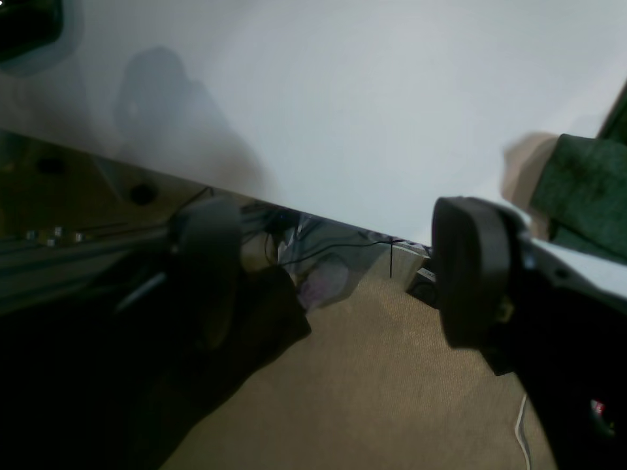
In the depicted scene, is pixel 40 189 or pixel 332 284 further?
pixel 40 189

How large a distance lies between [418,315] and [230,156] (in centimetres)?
87.1

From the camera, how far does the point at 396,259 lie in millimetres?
997

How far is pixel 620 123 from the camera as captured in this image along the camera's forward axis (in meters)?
0.17

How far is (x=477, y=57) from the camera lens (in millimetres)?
195

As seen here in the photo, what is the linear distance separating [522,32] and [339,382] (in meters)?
1.11

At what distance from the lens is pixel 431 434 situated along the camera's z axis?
1038 millimetres

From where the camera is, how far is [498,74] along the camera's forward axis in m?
0.19

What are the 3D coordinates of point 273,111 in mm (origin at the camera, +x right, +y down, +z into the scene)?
(-26, -85, 247)

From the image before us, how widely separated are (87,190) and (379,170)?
137.6cm

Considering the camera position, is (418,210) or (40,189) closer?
(418,210)

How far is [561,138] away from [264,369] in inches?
47.48

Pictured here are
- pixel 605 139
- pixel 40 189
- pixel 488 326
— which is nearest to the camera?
pixel 488 326

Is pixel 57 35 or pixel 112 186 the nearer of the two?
pixel 57 35

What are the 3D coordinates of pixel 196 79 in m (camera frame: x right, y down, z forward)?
(-0.084, -0.112, 0.266)

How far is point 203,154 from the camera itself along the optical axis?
27.3 cm

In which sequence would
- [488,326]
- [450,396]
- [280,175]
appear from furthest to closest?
[450,396]
[280,175]
[488,326]

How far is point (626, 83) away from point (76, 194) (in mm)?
1544

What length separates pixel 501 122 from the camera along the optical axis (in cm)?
19.5

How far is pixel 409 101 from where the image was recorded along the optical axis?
0.21 metres

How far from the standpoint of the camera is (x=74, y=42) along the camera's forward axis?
11.86 inches

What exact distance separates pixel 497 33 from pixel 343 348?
3.372ft

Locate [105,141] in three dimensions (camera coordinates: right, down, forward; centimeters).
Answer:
(-16.9, -7.6, 30.5)
